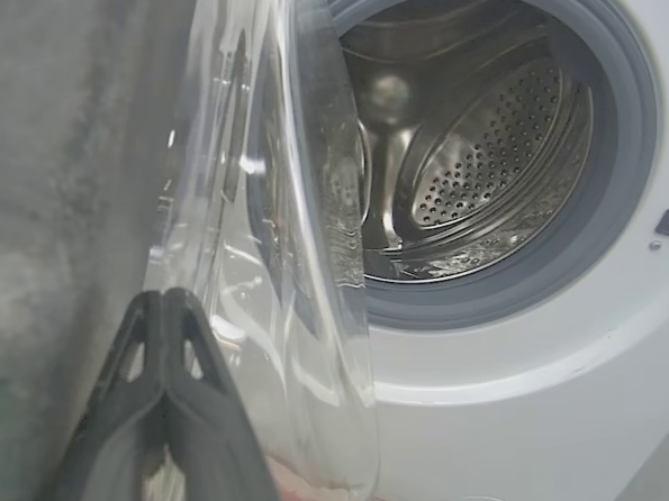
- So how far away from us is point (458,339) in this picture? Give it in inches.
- 23.7 in.
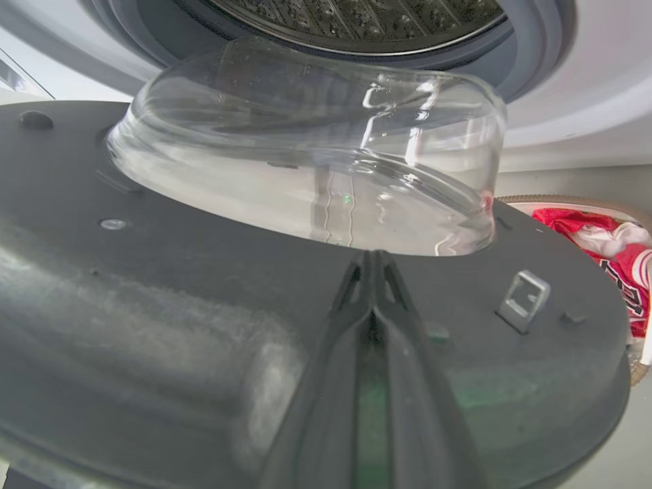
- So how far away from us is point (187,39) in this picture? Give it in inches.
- 13.3 in.
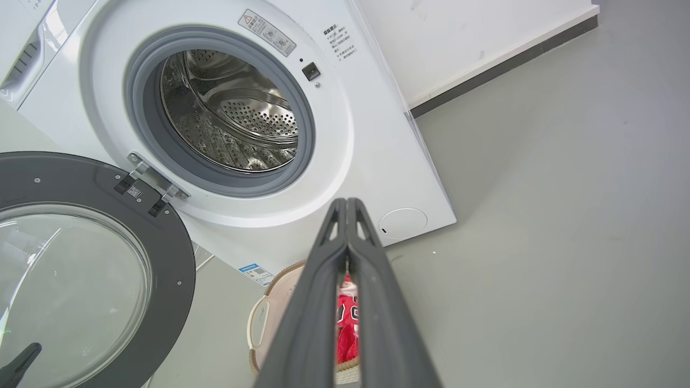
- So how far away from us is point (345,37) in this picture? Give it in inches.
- 14.7 in.
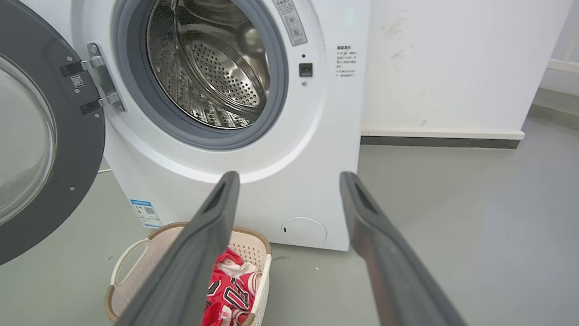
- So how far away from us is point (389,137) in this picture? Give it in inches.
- 43.2 in.
